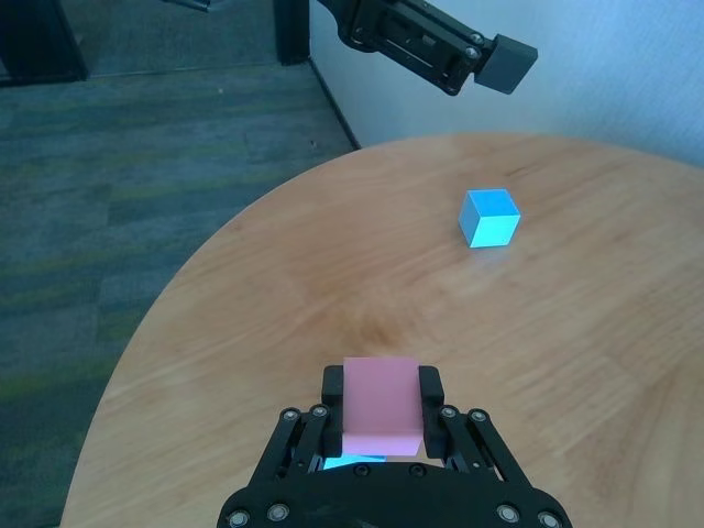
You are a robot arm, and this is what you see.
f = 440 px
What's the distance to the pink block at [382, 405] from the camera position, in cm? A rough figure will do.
16 centimeters
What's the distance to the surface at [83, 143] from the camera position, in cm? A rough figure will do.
167 centimeters
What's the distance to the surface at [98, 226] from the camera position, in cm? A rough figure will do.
137 centimeters
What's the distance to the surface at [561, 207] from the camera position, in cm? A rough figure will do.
36 centimeters
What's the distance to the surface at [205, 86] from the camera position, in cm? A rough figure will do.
201 centimeters
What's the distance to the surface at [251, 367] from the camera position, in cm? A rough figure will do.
25 centimeters
